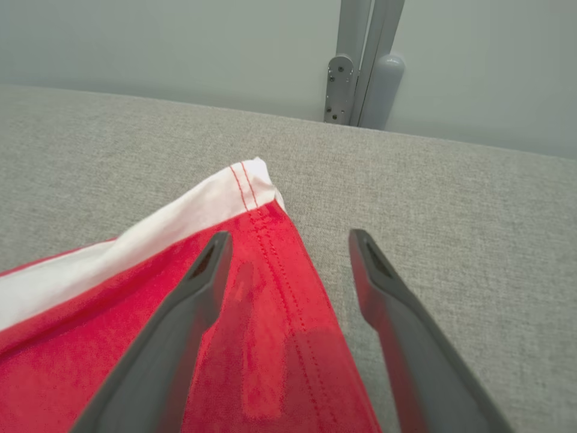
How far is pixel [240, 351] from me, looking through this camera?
About 0.116 m.
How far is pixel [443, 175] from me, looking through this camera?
About 0.176 m.
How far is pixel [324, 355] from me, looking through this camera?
About 0.118 m.
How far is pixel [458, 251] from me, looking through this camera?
About 0.147 m.
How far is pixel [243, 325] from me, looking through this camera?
About 0.122 m.
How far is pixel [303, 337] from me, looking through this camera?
About 0.120 m.
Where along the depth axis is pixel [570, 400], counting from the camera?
About 0.114 m.
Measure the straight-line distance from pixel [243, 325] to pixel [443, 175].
About 0.141 m.
